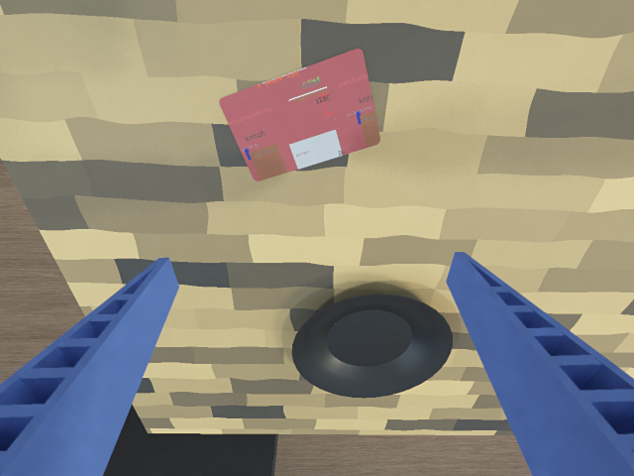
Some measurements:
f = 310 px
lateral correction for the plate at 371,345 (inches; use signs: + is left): -2.2
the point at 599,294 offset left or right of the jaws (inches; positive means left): -9.7
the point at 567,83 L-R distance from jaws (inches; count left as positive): -5.8
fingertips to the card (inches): 4.5
